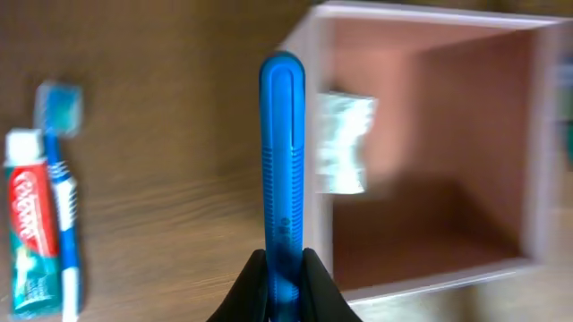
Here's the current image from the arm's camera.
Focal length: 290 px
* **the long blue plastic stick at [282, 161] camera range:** 7 cm
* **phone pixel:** no phone in this image
